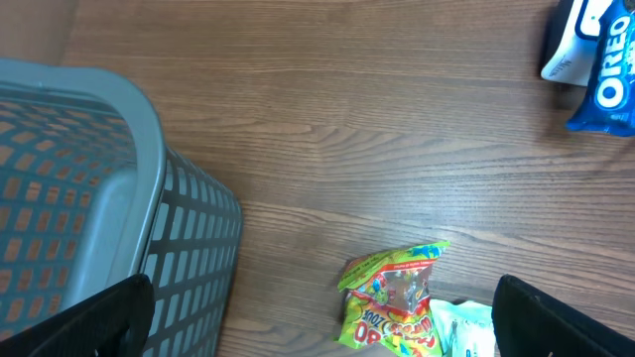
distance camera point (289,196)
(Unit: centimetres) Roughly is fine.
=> Approximately 47 centimetres
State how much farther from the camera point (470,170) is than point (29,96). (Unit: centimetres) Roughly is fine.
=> Approximately 19 centimetres
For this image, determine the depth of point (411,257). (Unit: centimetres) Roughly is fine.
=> Approximately 38 centimetres
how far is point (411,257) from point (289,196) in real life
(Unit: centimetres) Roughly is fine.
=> Approximately 19 centimetres
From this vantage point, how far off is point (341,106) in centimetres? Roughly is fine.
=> Approximately 48 centimetres
